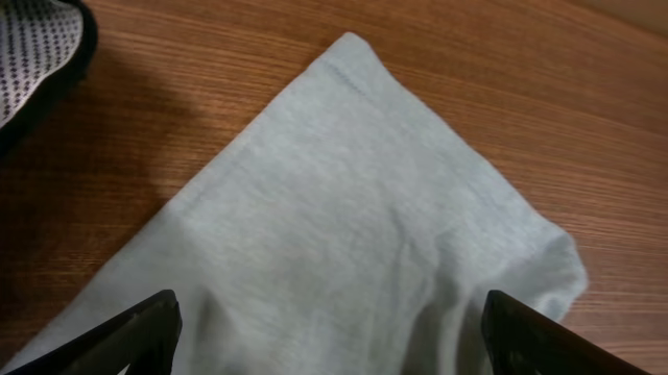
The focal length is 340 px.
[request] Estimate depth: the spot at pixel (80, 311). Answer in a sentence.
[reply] The camera is 10.7 centimeters from the spot at pixel (80, 311).
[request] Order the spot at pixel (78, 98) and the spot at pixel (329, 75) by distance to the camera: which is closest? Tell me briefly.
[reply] The spot at pixel (78, 98), I think.
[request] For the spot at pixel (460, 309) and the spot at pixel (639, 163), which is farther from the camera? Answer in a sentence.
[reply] It would be the spot at pixel (639, 163).
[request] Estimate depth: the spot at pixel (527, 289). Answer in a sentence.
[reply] Its depth is about 16.6 centimeters.
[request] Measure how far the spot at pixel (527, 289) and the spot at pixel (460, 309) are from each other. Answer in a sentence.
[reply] My estimate is 4.2 centimeters.
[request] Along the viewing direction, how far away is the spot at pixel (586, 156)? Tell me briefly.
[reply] Maybe 20.8 centimeters.
